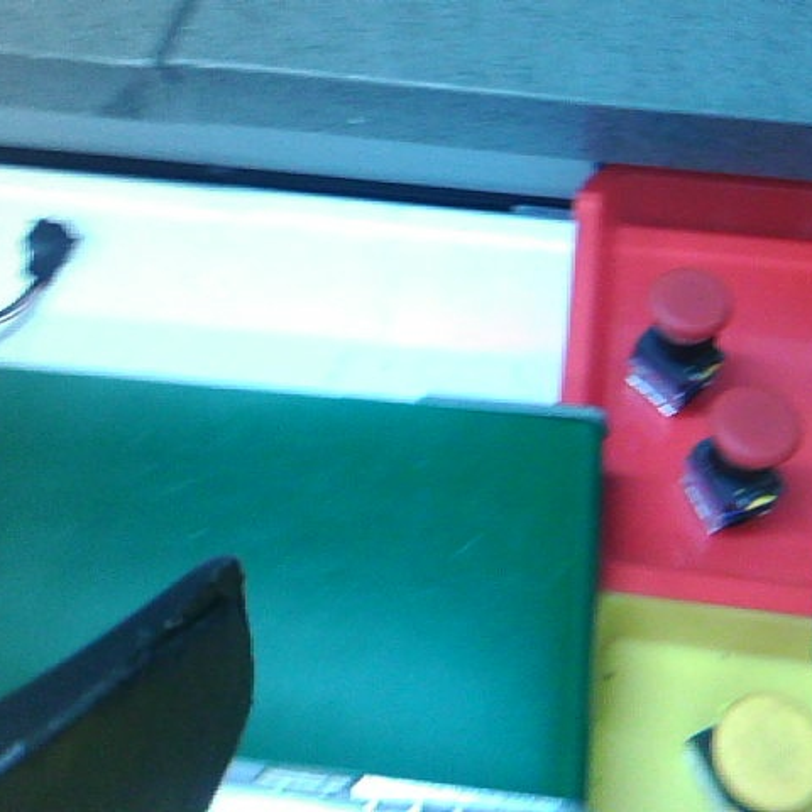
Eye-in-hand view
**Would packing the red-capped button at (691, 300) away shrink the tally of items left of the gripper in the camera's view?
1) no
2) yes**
1) no

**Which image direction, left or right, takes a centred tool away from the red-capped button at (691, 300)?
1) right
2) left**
2) left

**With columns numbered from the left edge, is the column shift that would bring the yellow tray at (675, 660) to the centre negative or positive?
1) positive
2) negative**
2) negative

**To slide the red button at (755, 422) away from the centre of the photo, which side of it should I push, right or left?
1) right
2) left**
2) left

